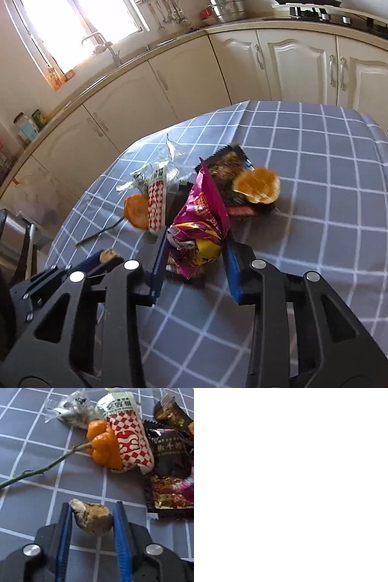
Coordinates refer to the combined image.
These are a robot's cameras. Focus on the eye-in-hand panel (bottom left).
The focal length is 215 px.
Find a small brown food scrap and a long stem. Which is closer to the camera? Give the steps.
Small brown food scrap: at (92, 518), depth ≈ 11.4 cm
Long stem: at (27, 474), depth ≈ 14.8 cm
Depths: 11.4 < 14.8
Closer to the camera: small brown food scrap
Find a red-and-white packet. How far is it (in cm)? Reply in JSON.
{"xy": [124, 435], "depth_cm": 16.7}
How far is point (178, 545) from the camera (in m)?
0.13
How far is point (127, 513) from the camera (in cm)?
14.5
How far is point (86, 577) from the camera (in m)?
0.11
